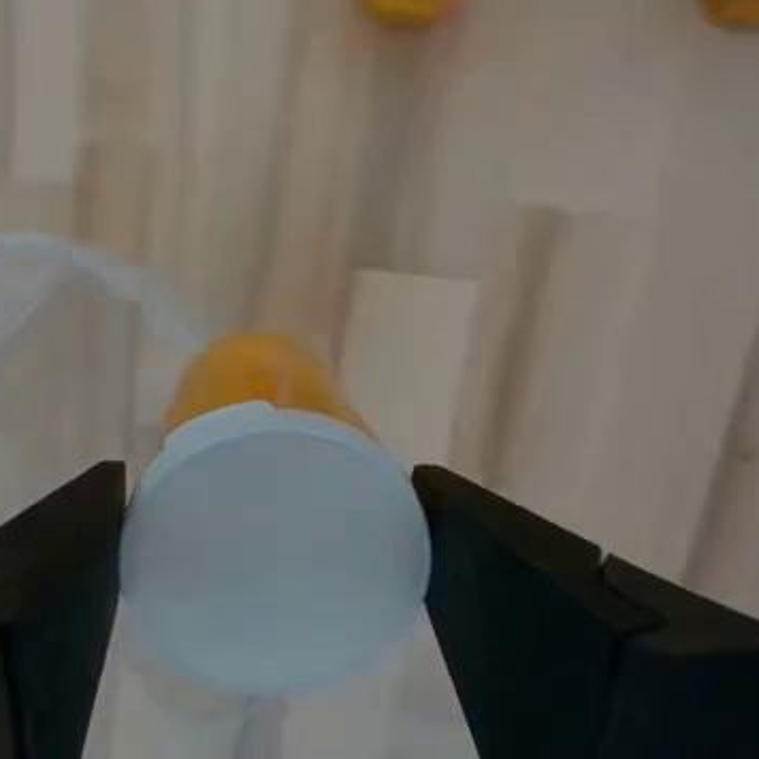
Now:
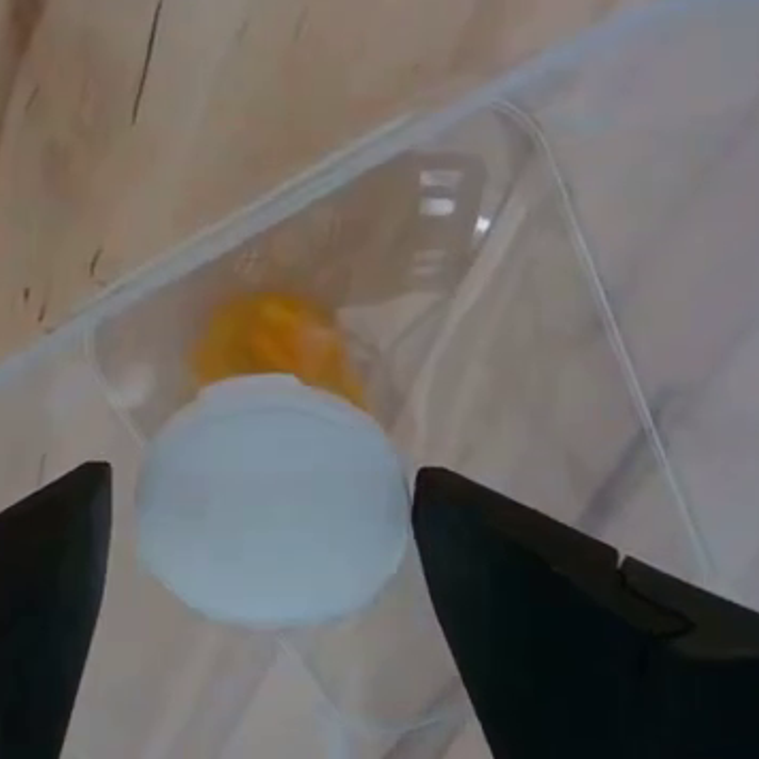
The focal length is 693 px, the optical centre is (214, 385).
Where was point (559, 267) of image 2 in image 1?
[186, 350]
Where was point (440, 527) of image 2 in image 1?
on the gripper
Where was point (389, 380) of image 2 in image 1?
[109, 448]
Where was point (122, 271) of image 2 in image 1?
out of view
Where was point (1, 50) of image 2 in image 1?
out of view
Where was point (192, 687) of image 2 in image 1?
hidden
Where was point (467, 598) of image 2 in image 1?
on the gripper
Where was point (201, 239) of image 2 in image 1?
out of view
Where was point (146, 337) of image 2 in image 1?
out of view
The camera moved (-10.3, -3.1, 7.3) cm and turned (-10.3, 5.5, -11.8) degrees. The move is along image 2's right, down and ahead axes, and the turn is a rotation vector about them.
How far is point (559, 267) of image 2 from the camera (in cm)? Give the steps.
Same point in image 1: (186, 350)
Lens distortion: small
Corrected for the turn = (186, 350) rotated by (10.3, -5.5, 11.8) degrees = (139, 210)
Parallax in x = 139 - 559 = -420 px
Pixels from centre = 139 - 214 = -75 px
Depth = (focal length · move right - pixels from centre · move ahead) / parallax = (693 · (-10.3) - (-75) · 7.3) / (-420) = (-7137.9 - (-547.5)) / (-420) = -6590.4 / (-420) = 15.7 cm
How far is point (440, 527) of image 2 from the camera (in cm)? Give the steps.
Same point in image 1: it moves with the camera, so can't triangulate
Depth ≈ 9.7 cm
